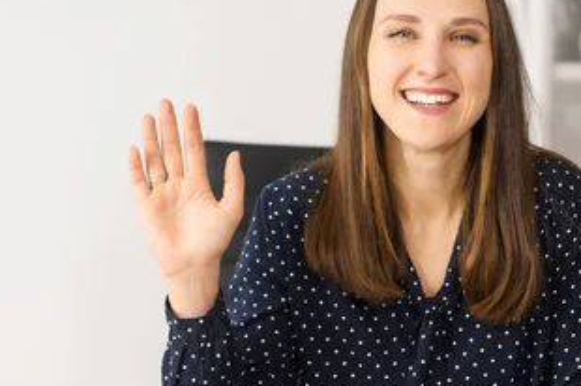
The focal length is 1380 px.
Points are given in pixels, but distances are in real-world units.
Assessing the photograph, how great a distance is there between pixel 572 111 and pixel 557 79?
0.36 meters

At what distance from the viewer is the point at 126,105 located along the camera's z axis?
274 cm

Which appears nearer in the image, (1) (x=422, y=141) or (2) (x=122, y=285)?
(1) (x=422, y=141)

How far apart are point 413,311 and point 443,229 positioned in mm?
119

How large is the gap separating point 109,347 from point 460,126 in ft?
4.21

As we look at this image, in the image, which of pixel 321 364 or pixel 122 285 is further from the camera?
pixel 122 285

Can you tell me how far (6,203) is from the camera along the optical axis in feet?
8.94

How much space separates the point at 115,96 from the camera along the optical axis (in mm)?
2735

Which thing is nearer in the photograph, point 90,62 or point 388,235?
point 388,235

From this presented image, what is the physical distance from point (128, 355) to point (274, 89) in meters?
0.61

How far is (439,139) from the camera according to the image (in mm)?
1674

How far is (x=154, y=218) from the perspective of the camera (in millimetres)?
1489

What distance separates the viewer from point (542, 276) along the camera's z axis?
168cm

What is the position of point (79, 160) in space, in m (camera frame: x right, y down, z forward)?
(-0.41, -0.06, 2.73)

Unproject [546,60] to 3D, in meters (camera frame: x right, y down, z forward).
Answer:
(0.48, -0.25, 2.56)

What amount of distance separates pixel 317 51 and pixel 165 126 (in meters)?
1.31

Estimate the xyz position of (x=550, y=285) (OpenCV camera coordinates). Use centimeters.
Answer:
(32, 12, 170)

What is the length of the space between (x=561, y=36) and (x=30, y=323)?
3.89 feet

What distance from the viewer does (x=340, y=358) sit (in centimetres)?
172

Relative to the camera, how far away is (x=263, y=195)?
1.77 m

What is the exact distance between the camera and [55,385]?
9.05 ft
